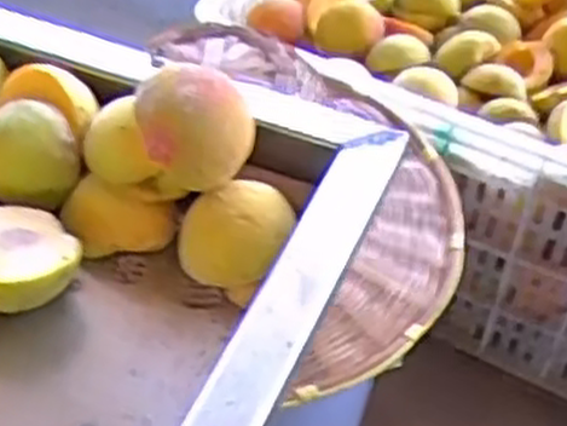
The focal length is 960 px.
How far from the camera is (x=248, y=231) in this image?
1.509 feet

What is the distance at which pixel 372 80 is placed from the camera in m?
0.835

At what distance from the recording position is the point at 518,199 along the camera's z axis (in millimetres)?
831

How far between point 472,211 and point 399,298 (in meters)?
0.235

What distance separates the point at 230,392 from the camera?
37.1 cm

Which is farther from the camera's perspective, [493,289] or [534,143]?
[493,289]

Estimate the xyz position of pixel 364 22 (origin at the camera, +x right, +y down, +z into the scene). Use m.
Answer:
(0.077, -0.183, 0.940)

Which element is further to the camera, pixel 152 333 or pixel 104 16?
pixel 104 16

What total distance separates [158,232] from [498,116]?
1.483ft

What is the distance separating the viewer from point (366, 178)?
18.32 inches

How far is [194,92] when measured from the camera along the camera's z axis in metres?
0.444

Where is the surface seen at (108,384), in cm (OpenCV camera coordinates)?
(-8.0, 7.8, 43.2)

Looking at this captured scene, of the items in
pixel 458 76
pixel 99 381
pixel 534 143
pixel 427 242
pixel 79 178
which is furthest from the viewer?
pixel 458 76

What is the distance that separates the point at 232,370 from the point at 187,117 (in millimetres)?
127

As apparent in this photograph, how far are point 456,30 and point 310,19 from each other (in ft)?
0.481

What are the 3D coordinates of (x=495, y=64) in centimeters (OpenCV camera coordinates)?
(19.6, -13.7, 91.7)

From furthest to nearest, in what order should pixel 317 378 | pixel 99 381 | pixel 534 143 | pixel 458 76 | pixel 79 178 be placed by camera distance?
pixel 458 76 → pixel 534 143 → pixel 317 378 → pixel 79 178 → pixel 99 381

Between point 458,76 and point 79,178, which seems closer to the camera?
point 79,178

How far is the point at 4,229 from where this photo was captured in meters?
0.446

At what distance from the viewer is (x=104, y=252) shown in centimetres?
48.0

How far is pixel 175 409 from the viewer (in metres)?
0.426

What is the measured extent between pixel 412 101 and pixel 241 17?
191mm

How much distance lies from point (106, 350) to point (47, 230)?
6.5cm
